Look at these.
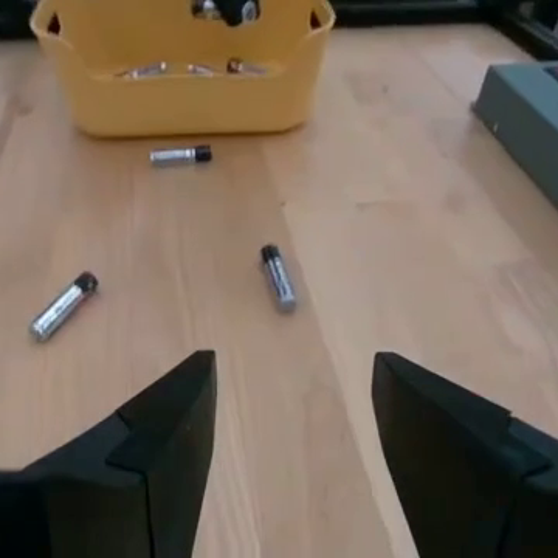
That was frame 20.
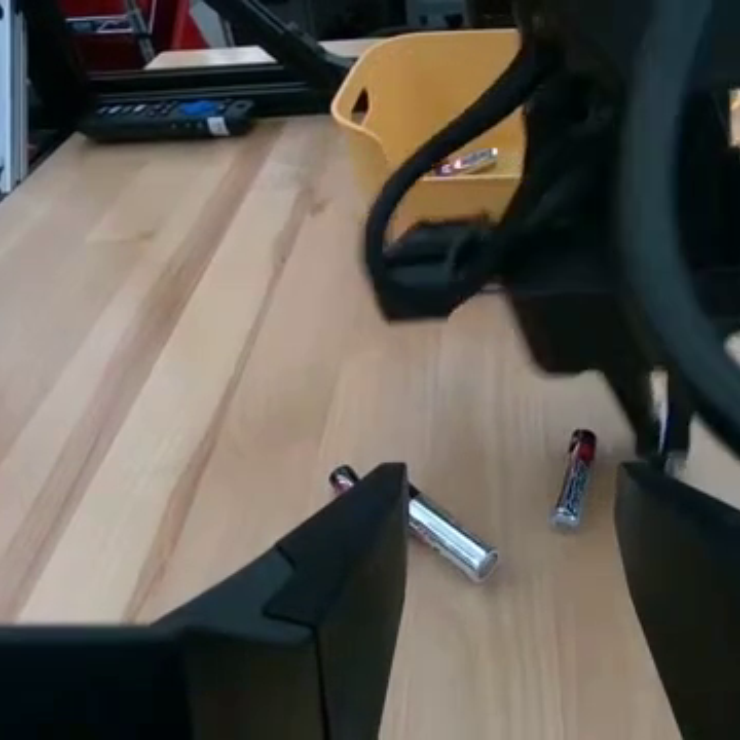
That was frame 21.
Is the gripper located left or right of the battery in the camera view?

left

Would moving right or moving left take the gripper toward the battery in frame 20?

left

